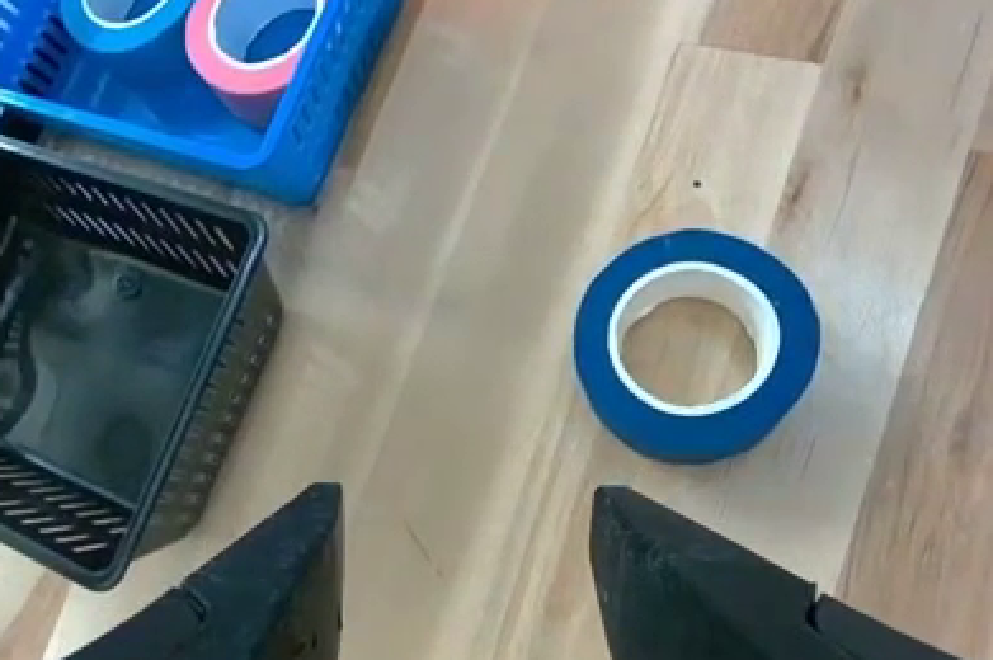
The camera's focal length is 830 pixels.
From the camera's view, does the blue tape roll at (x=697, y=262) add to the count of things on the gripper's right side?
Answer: yes
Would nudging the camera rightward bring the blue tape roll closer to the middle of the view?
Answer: yes
